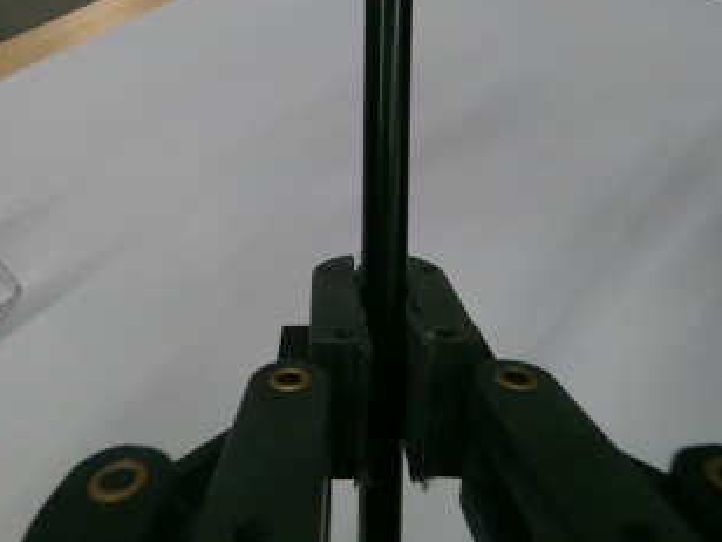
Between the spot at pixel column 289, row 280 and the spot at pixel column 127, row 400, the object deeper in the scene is the spot at pixel column 289, row 280.
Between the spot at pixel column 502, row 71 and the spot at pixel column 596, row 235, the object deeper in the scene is the spot at pixel column 502, row 71.
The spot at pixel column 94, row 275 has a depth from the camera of 8.9 in.
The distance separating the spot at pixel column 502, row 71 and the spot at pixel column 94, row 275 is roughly 10.3 in.
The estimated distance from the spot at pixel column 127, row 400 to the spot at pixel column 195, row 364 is 1.1 in.
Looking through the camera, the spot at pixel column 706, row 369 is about 7.9 in away.
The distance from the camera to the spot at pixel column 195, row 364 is 7.9 in.
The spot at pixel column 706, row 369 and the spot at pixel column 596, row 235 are 2.8 in apart.
